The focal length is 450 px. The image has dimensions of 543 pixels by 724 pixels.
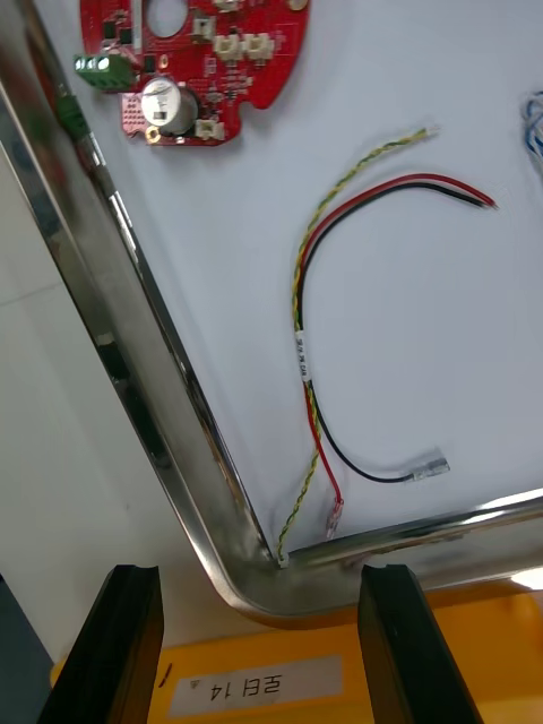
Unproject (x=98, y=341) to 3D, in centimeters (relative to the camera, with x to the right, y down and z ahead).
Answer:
(-6.5, -0.8, 17.9)

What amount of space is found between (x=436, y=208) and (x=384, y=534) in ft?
0.51

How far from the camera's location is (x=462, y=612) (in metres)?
0.22

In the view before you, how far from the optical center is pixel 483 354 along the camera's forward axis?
19.2 centimetres

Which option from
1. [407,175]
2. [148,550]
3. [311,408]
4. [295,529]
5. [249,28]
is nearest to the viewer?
[249,28]

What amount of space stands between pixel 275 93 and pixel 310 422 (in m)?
0.14

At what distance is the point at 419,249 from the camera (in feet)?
0.60

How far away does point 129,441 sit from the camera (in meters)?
0.23

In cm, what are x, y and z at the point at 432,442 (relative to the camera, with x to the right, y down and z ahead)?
(7.9, 3.8, 20.7)

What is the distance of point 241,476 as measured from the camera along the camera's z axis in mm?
225

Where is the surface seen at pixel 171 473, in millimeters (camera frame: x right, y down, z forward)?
(-39, 49, 194)

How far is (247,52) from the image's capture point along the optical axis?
15.3 centimetres

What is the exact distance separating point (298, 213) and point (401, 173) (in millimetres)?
43

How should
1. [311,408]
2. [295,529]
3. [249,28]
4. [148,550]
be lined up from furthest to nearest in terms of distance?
[148,550] > [295,529] > [311,408] > [249,28]

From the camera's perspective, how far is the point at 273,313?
19.7cm

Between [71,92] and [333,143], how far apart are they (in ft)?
0.35

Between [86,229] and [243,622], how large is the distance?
230 millimetres

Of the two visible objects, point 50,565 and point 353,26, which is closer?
point 353,26

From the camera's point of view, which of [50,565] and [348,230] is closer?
[348,230]

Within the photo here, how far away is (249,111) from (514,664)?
0.25 metres

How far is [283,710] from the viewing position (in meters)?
0.21

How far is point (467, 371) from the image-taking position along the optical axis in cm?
19.5

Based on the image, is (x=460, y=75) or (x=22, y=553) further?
(x=22, y=553)
